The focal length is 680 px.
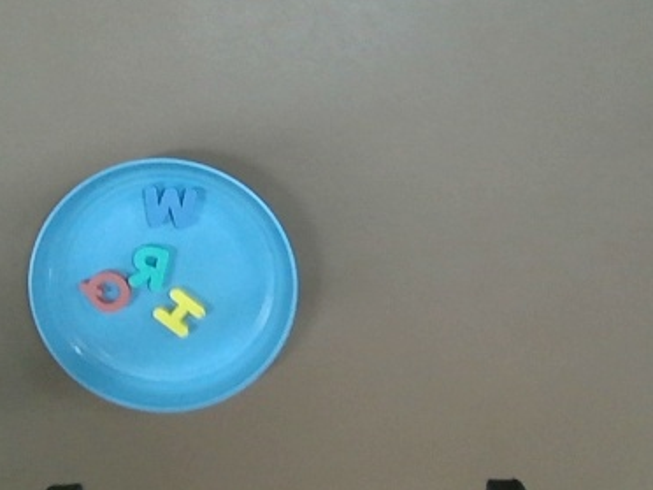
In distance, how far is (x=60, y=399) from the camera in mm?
545

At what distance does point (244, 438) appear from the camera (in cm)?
57.3

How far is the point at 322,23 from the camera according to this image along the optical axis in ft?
1.650

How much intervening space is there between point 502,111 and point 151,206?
281mm

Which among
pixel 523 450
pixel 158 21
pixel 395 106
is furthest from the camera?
pixel 523 450

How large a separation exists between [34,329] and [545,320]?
418mm

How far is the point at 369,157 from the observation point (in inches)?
20.85

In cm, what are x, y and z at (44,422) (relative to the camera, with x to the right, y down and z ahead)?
(-22.7, 14.3, 54.8)

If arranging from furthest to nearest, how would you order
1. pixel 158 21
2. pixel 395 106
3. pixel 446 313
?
pixel 446 313 → pixel 395 106 → pixel 158 21

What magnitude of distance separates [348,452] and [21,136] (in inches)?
14.38

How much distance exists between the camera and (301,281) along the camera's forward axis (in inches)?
21.51

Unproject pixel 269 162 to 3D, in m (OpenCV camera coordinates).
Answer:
(-0.044, -0.063, 0.521)

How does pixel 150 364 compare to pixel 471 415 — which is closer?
pixel 150 364

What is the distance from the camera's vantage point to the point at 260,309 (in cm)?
53.8

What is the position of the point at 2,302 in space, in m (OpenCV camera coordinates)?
(-0.249, 0.045, 0.522)

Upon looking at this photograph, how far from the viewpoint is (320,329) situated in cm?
55.8

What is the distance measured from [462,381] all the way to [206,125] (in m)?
0.302

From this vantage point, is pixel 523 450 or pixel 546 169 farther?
pixel 523 450

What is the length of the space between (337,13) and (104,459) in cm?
40.3

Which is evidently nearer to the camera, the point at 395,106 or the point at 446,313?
the point at 395,106

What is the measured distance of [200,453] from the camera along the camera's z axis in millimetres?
571

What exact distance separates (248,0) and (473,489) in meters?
0.456

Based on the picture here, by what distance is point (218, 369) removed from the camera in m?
0.541
